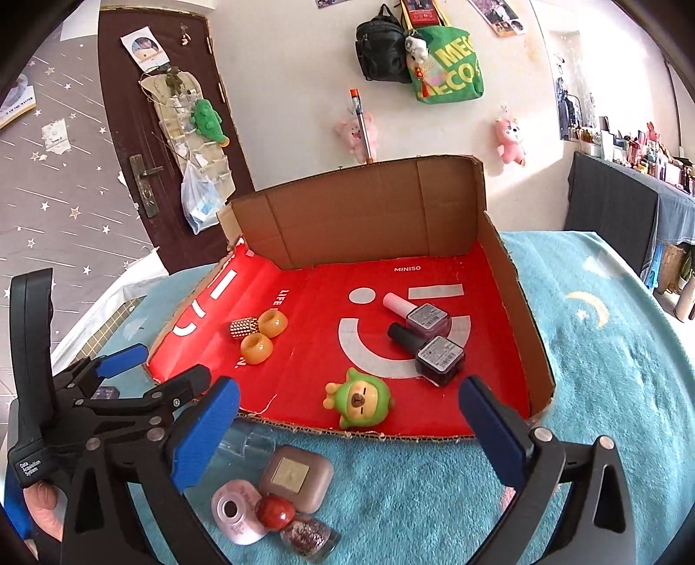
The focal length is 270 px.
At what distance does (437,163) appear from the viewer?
27.0 centimetres

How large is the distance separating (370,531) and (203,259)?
117.2cm

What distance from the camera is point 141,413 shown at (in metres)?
0.102

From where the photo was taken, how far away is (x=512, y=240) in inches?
13.93

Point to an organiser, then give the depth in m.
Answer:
(191, 131), 0.845 m

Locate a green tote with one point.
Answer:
[452,65]

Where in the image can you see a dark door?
(143, 144)

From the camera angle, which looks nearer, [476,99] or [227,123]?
[476,99]

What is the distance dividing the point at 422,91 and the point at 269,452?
1.253 meters

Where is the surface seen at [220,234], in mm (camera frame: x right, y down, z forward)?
(-615, -327, 1152)

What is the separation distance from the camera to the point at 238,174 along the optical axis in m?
1.252

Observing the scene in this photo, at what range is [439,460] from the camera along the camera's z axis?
15.7cm

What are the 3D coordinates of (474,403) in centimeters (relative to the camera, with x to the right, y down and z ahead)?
(4.9, 4.0, 9.1)

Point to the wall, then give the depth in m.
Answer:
[296,87], 1.003 m

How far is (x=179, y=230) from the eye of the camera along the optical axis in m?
0.899

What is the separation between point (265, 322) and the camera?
29.9 centimetres

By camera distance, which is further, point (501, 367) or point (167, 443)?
point (501, 367)

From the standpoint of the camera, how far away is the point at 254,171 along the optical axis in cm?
134.9

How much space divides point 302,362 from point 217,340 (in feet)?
0.404

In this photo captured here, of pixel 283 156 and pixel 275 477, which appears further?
pixel 283 156

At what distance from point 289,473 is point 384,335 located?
158 millimetres
